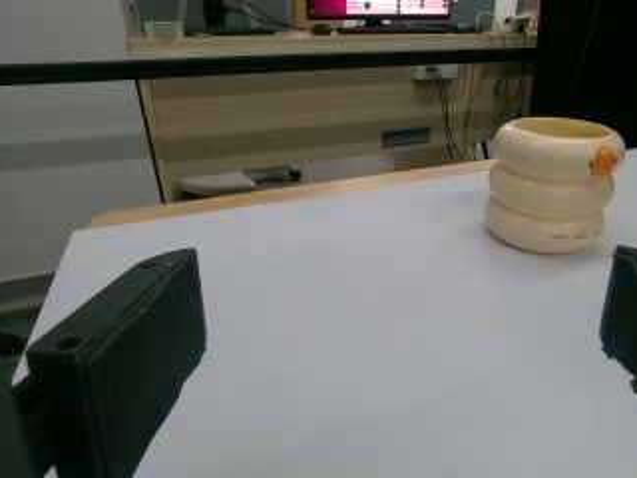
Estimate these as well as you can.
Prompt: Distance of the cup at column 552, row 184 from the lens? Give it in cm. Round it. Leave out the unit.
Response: 33

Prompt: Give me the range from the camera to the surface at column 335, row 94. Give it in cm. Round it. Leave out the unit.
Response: 150

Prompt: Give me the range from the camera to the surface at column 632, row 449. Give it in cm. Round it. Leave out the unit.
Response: 19

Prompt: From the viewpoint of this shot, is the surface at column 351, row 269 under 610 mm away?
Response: Yes

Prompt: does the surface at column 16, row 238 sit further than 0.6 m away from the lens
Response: Yes

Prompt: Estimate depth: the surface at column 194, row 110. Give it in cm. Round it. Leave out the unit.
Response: 140

